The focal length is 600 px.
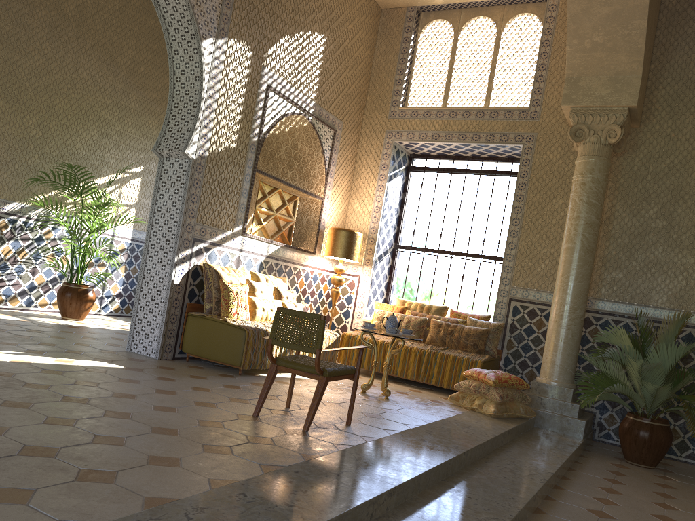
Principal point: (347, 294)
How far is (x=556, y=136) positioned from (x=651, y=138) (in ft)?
5.45

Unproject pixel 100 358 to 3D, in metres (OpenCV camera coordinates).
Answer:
(-3.45, 0.90, 8.41)

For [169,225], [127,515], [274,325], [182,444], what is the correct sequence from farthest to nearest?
[169,225], [274,325], [182,444], [127,515]

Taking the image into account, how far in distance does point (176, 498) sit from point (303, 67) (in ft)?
30.7

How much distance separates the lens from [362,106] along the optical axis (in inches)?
529

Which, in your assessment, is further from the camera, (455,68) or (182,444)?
(455,68)

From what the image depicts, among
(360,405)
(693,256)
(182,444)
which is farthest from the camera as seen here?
(693,256)

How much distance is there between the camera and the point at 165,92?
15011 millimetres

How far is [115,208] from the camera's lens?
1384cm

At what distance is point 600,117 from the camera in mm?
10233

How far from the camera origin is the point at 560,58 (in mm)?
11644

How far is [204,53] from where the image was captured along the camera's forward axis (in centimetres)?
908

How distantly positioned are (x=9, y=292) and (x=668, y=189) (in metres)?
12.8

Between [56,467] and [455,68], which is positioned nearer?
[56,467]

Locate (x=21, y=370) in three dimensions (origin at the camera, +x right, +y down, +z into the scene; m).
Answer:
(-3.66, 0.86, 6.74)

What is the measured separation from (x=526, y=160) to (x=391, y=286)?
4.13 m

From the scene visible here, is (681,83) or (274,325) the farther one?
(681,83)

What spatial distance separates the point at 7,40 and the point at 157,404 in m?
9.15

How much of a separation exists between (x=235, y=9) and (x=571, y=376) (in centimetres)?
820

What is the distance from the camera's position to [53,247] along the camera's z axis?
11981 millimetres

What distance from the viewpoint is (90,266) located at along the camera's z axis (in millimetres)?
13838

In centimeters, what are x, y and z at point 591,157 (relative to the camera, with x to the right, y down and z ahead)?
(420, -236, 1034)

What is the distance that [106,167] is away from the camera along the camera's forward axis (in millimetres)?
13812
